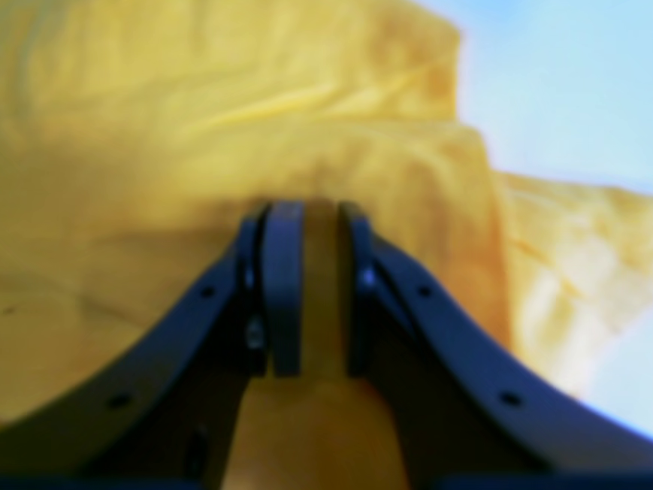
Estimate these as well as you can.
What is the distance between the camera and the fabric seen at column 135, row 170? No need to be exact.
12 cm
What's the camera depth reading for point column 412, row 234? No need to be exact.
11 cm
Distance between the fabric seen at column 135, row 170 and point column 548, row 145 please
No need to be exact.
13 cm
Is it the case that point column 433, row 316 is closer to the camera than point column 162, row 279? Answer yes or no.
Yes
